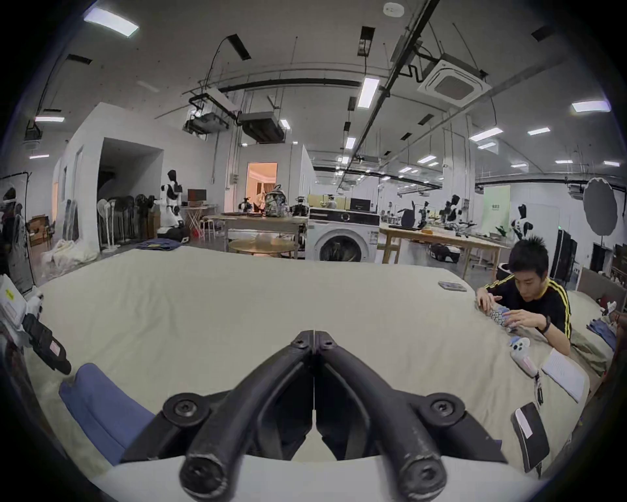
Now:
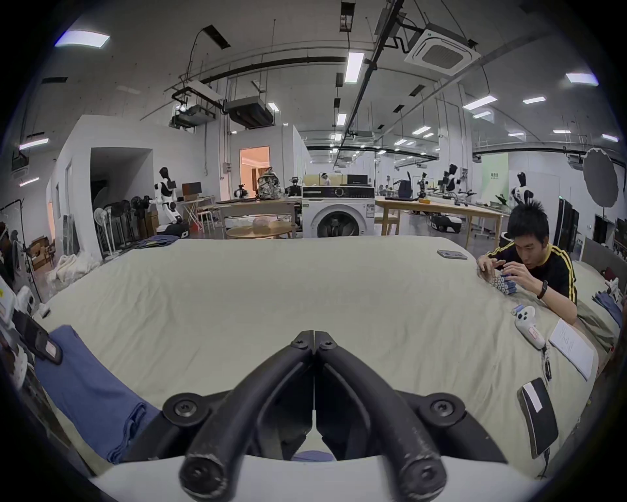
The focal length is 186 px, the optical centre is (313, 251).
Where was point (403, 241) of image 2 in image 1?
[407, 270]
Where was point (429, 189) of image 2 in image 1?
[430, 218]
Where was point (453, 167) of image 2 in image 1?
[455, 197]
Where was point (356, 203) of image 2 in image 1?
[360, 229]
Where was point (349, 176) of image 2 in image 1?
[352, 200]
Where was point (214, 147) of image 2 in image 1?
[223, 157]
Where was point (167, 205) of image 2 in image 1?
[170, 208]
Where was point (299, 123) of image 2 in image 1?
[309, 142]
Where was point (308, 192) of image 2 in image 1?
[314, 214]
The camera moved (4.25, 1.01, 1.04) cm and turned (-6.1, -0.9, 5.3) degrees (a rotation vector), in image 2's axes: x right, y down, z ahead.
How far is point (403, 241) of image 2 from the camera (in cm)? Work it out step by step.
In image 1: (407, 270)
Lens distortion: too large to triangulate
Depth by eye ≈ 92.5 cm
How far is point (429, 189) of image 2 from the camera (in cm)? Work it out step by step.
In image 1: (430, 218)
Lens distortion: too large to triangulate
Depth by eye ≈ 552.1 cm
